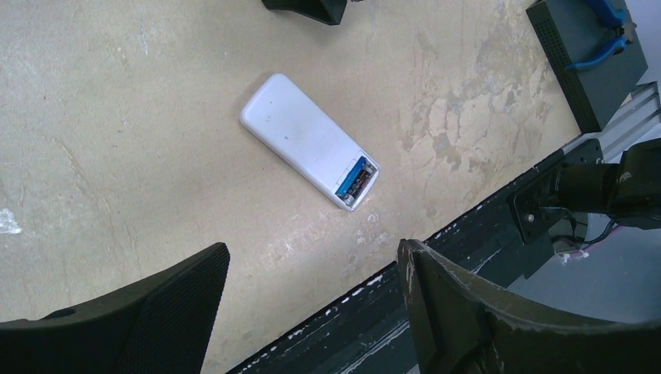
### How much more distant from the viewpoint is the point at (x=364, y=170) than the point at (x=107, y=151) in cm? Roughly is fine. Tell me briefly.
About 8 cm further away.

### Is the point at (x=215, y=112) farther from the camera than the point at (x=309, y=282), or is it the other way around? Tell me briefly.
The point at (x=309, y=282) is further away.

### the depth at the point at (x=113, y=122) in cm? Roughly is fine. Tell me briefly.
Maybe 24 cm.

### is the camera less than 50 cm away from the point at (x=319, y=220)
yes

### How far off is the point at (x=242, y=344) from whoever took this picture in cm? Roughly is fine. Tell me briefly.
Around 28 cm.

### Estimate the distance that separates the point at (x=242, y=344) and the point at (x=107, y=151). Answer in cm. Roughly is fine. Tell me briefly.
Looks like 19 cm.

